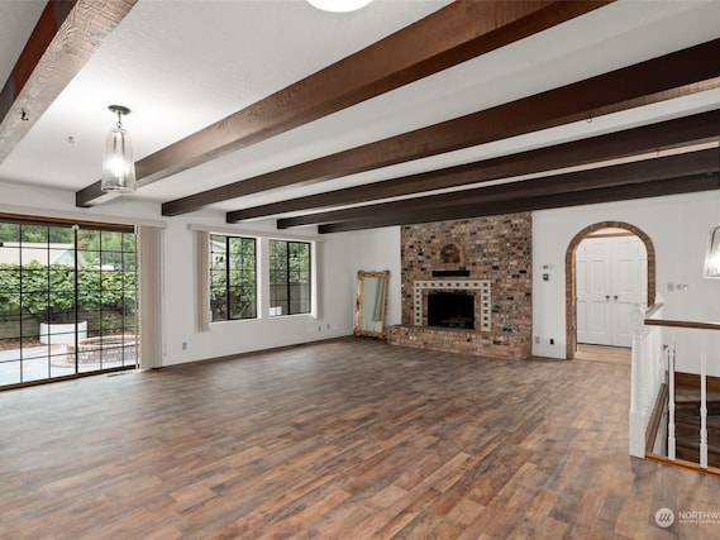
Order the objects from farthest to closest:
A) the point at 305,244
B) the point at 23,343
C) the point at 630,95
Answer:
the point at 305,244
the point at 23,343
the point at 630,95

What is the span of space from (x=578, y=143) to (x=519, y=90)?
4.21ft

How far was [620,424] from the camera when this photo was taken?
12.4 feet

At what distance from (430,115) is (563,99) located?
2.75 feet

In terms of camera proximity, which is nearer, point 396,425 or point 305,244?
point 396,425

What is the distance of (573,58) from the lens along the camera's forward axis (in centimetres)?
216

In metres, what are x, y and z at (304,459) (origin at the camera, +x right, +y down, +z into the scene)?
(-0.43, 1.46, 3.00)

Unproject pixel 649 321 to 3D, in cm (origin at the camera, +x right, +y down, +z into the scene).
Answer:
(232, 42, 325)

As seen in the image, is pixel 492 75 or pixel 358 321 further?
pixel 358 321

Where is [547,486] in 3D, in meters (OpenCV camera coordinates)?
(1.24, 1.44, 2.65)

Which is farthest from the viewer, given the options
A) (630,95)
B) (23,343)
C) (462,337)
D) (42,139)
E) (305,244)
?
(305,244)

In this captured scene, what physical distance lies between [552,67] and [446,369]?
4533 mm

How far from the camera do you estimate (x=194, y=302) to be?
6485 millimetres

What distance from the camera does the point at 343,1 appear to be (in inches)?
54.6

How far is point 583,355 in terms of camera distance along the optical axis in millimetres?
6893

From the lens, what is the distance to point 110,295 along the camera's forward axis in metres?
5.86

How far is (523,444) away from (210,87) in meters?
3.54

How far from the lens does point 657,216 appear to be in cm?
595

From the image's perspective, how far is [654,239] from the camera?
19.6 feet

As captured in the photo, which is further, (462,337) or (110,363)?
(462,337)

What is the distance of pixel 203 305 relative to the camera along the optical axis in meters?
6.49

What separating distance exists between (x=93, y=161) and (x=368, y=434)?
3.78 m

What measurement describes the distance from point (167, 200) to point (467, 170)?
447 centimetres
